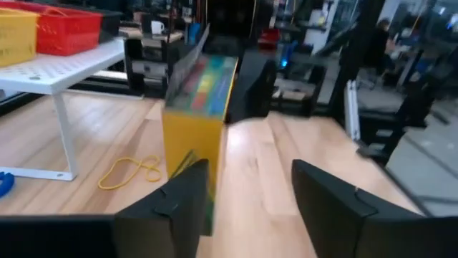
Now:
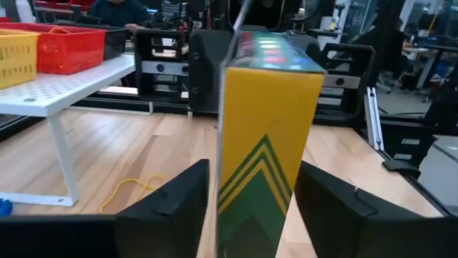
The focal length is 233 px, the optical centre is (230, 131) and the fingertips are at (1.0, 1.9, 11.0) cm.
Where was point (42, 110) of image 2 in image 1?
[47, 88]
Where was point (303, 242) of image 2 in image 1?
[284, 214]
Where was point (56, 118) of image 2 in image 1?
[59, 96]
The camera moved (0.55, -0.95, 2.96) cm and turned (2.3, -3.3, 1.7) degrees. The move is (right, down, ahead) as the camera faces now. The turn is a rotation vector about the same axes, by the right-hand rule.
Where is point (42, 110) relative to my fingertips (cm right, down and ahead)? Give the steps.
Same point in image 1: (47, 88)
Lens distortion: small
Corrected for the turn = (47, 88) rotated by (-2.3, 3.3, -1.7) degrees = (68, 104)
Shift in x = 68 - 42 = 26 px
Pixels from centre = 68 - 230 = -162 px
Depth = (focal length * move right - pixels from centre * move ahead) / shift = (233 * 0.55 - (-162) * 2.96) / 26 = (128.15 - (-479.52)) / 26 = 607.67 / 26 = 23.4 cm
Right of the camera: about -19.2 cm
Down from the camera: about -2.1 cm
Offset = (right, down, depth) - fingertips = (-19.2, -2.1, 23.4) - (1.0, 1.9, 11.0) = (-20.2, -4.0, 12.4) cm
Between the fingers? no
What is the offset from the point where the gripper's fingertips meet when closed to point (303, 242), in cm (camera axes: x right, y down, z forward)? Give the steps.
Same point in image 1: (284, 214)
Lens distortion: small
Corrected for the turn = (284, 214) rotated by (-2.3, 3.3, -1.7) degrees = (302, 224)
Shift in y = 224 - 242 = -18 px
Pixels from centre = 224 - 131 = 93 px
Depth = (focal length * move down - pixels from centre * move ahead) / shift = (233 * (-0.95) - 93 * 2.96) / (-18) = (-221.35 - 275.28) / (-18) = -496.63 / (-18) = 27.6 cm
Right of the camera: about 8.7 cm
Down from the camera: about 13.3 cm
Offset = (right, down, depth) - fingertips = (8.7, 13.3, 27.6) - (1.0, 1.9, 11.0) = (7.7, 11.4, 16.6) cm
Between the fingers? no
